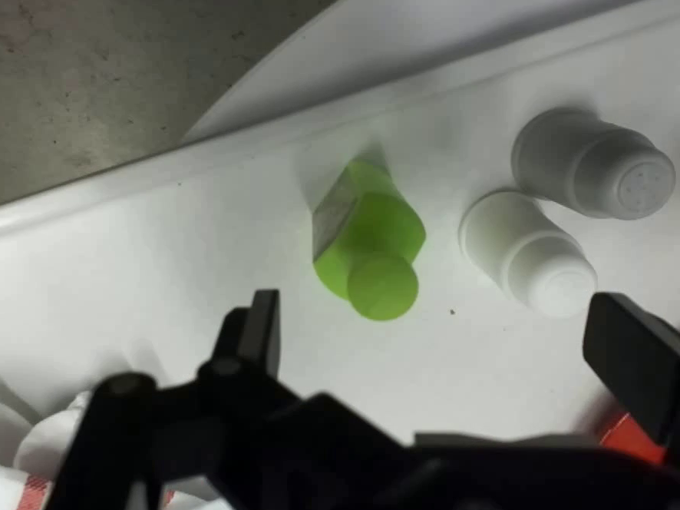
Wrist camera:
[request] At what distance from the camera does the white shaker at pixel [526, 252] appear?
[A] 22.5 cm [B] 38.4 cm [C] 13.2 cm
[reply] A
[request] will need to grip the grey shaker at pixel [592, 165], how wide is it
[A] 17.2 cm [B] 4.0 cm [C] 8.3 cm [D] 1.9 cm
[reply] B
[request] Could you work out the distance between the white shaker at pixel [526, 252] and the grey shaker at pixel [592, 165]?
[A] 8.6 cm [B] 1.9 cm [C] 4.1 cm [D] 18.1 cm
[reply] C
